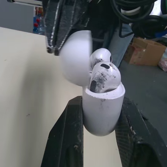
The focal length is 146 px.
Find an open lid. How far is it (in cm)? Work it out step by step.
Pixel: (74, 59)
Endpoints: (74, 83), (76, 32)
Span in the image = sqrt((76 - 74)^2 + (83 - 32)^2) = 51 px
Real span: about 2.7 cm
Distance = focal length * real span / span in the image = 146 * 2.7 / 51 = 7.7 cm
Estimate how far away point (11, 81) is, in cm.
24.5
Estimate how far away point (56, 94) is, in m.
0.245
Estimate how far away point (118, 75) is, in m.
0.065
